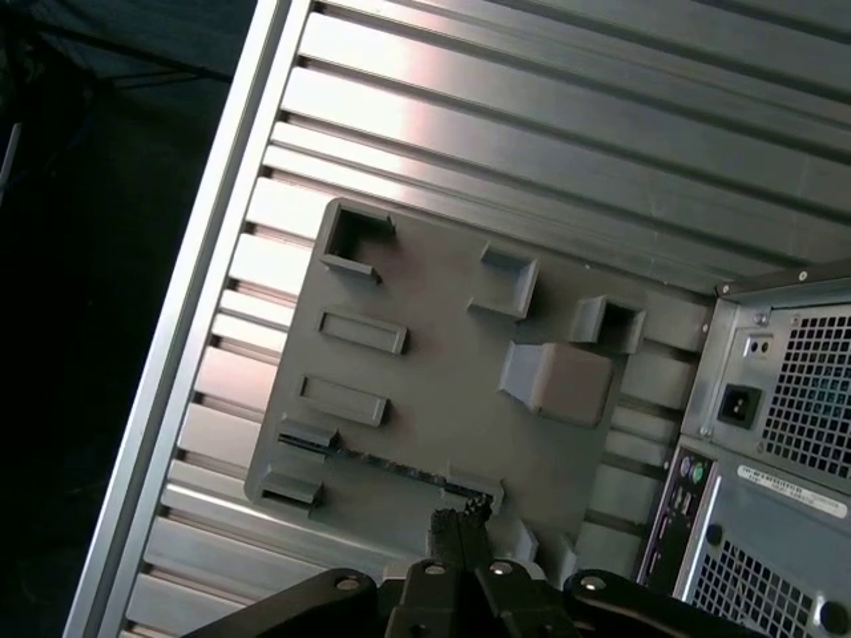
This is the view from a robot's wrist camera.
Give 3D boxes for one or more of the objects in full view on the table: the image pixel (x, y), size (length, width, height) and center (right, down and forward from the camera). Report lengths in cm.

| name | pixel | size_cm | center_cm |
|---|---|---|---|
| gray plastic fixture board | [428, 363] | [21.4, 20.9, 14.5] | [1.2, 4.4, 27.5] |

